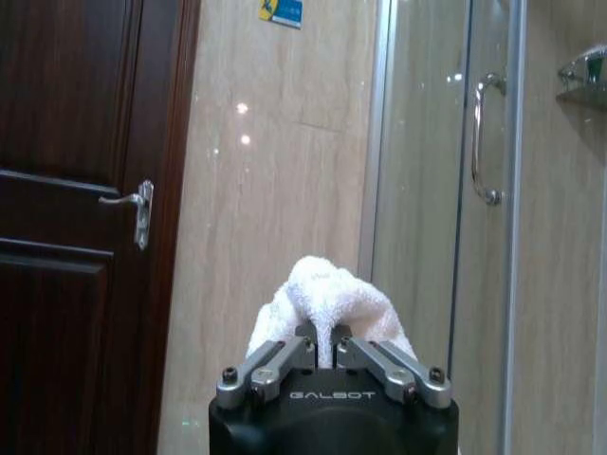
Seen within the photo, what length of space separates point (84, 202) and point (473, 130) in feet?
3.255

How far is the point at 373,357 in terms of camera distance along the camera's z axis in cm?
15.3

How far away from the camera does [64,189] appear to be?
2.839ft

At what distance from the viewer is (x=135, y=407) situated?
2.524 feet

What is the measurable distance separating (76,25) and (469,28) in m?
1.043

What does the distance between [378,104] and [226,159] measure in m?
0.468

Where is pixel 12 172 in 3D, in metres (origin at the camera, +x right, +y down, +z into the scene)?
(-0.817, -0.125, 0.843)

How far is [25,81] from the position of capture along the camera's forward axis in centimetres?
85.8

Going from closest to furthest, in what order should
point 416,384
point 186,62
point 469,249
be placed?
point 416,384 → point 469,249 → point 186,62

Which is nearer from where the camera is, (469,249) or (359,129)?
(469,249)

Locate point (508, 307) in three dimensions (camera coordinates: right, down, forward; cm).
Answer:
(30.8, 8.6, 46.2)

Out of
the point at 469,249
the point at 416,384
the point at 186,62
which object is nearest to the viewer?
the point at 416,384

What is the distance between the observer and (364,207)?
91.7 cm

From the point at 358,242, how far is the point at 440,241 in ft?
1.130

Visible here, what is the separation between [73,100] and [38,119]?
0.099 meters

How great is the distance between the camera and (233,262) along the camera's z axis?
85.1 cm

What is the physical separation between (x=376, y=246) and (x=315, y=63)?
0.449 m

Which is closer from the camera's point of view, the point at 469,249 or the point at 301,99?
the point at 469,249

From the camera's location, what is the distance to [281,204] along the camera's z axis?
0.883m

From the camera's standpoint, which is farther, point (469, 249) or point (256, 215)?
point (256, 215)

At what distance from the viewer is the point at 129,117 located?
904mm

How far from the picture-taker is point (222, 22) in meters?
0.872

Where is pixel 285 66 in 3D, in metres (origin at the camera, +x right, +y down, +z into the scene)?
(-0.061, -0.366, 0.901)
